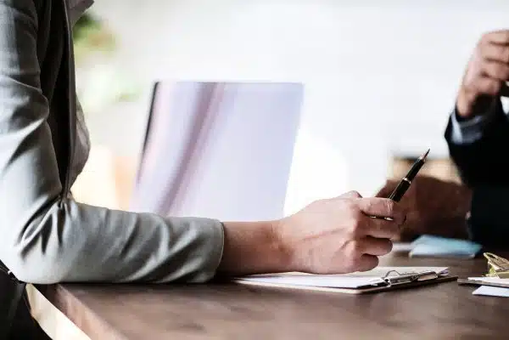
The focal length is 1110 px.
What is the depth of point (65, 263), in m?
1.050
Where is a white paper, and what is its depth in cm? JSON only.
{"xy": [342, 279], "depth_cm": 112.6}
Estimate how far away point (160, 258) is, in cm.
106.9
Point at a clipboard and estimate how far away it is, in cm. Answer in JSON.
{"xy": [347, 284], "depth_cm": 108.1}
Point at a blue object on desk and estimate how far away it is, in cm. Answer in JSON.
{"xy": [444, 247], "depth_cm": 151.4}
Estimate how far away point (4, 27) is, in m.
1.080
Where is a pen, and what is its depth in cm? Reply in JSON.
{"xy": [406, 181], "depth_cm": 116.3}
